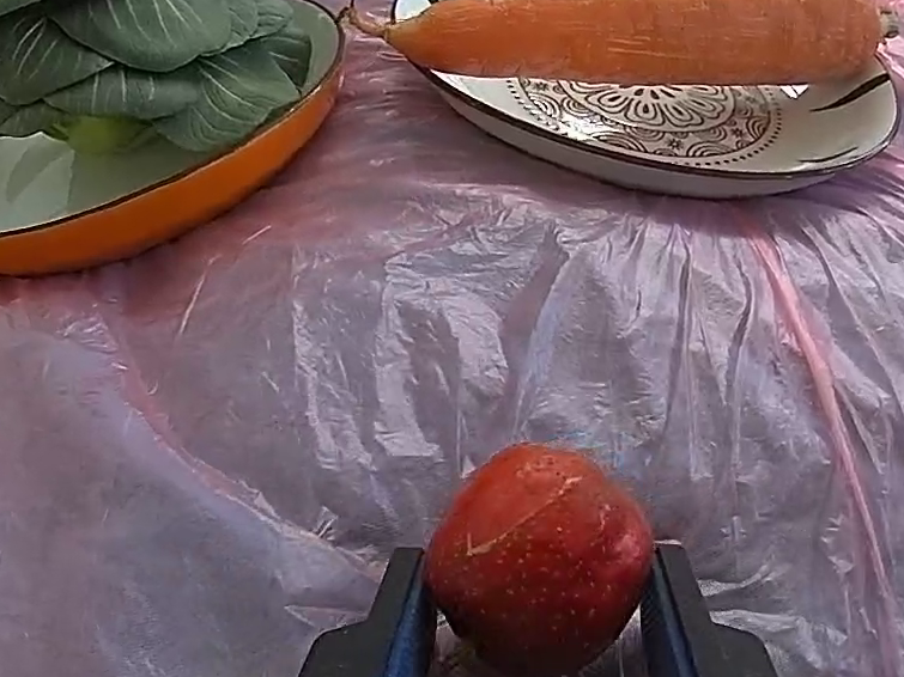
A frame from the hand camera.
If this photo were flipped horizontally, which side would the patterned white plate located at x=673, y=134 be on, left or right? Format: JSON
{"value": "left"}
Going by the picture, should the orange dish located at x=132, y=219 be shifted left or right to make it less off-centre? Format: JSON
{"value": "right"}
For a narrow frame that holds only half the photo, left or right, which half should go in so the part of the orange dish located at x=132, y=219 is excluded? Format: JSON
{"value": "right"}
